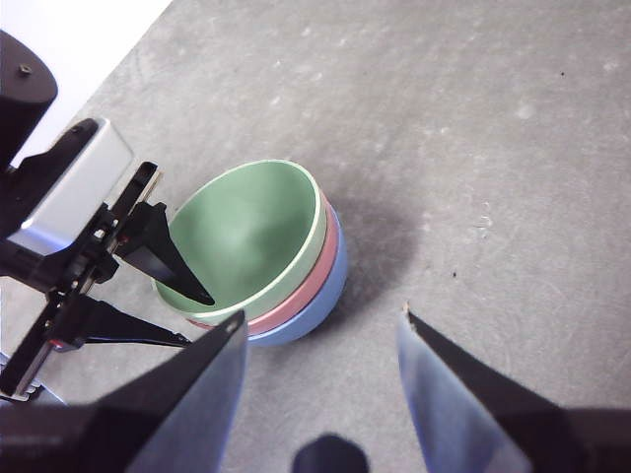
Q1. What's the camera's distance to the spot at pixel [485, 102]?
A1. 457 mm

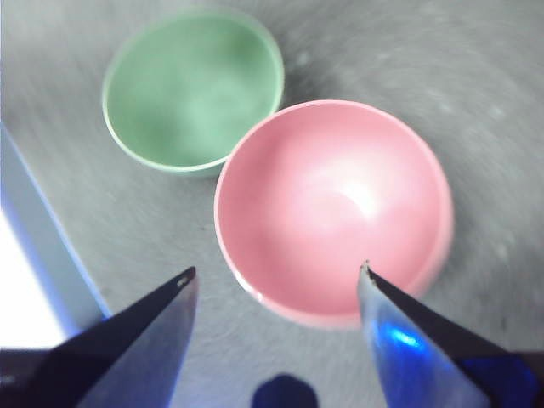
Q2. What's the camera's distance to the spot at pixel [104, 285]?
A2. 343 mm

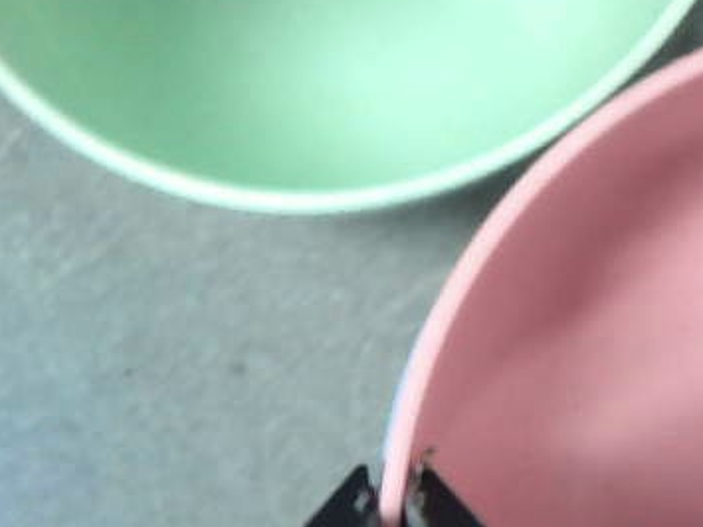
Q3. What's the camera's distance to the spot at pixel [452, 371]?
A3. 127 mm

